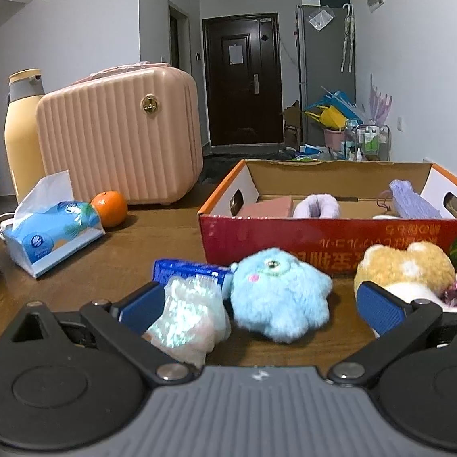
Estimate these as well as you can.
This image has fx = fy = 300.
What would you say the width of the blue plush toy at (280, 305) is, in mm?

Just about 91 mm.

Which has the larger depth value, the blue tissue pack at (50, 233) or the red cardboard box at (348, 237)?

The blue tissue pack is the more distant one.

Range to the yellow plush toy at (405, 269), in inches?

I'd estimate 8.5 in.

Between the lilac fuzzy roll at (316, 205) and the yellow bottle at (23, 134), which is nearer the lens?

That would be the lilac fuzzy roll.

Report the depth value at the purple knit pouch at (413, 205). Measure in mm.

Around 347 mm.

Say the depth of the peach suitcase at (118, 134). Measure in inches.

It's about 17.7 in away.

